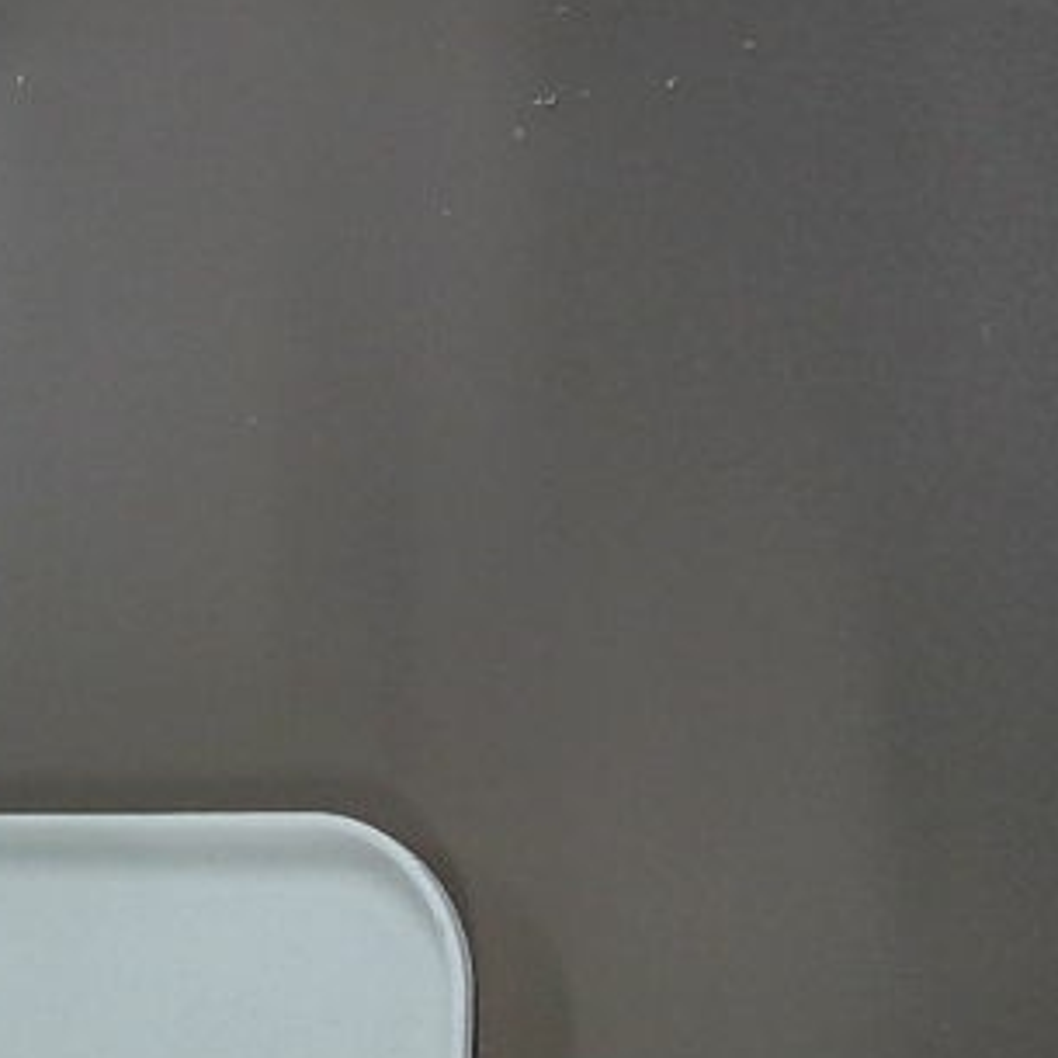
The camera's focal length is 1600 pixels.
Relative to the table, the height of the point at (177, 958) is 0 millimetres.
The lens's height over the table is 292 millimetres.
